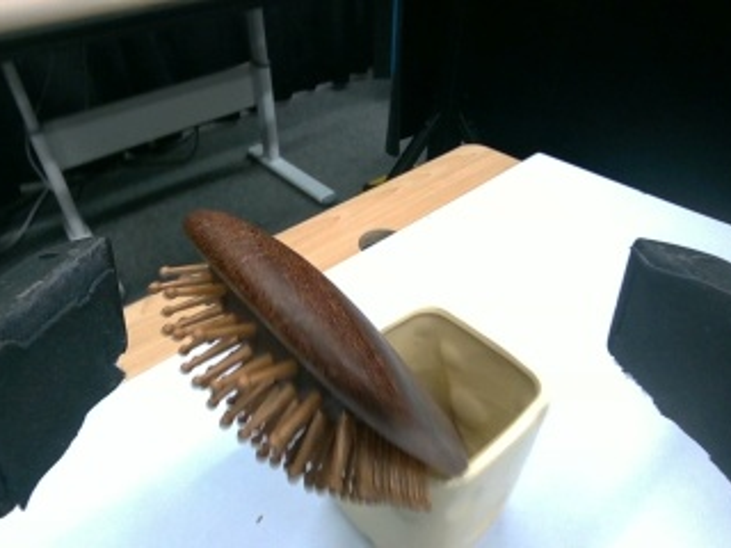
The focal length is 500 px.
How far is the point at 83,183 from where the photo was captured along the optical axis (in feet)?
5.932

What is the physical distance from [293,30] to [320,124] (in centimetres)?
41.1

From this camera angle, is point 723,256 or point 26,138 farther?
point 26,138

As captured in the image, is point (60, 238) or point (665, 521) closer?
point (665, 521)

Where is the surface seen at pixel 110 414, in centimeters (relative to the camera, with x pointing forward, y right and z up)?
(33.0, -17.6, -9.7)

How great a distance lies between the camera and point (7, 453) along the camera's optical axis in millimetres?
59

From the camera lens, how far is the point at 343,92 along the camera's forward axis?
2404 mm

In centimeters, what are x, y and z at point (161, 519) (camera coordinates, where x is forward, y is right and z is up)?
(27.8, -11.8, -14.2)

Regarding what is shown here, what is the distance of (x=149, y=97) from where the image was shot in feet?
4.973

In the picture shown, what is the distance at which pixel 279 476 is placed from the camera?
11.78 inches

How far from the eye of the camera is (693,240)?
0.482m

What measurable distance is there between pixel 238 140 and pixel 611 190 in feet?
5.883

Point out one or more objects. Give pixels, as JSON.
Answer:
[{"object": "brush", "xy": [323, 327]}]

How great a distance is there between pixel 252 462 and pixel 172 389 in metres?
0.086

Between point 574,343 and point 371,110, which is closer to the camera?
point 574,343

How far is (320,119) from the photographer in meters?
2.174

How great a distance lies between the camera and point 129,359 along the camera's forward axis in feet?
1.241

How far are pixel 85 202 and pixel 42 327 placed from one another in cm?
192.2
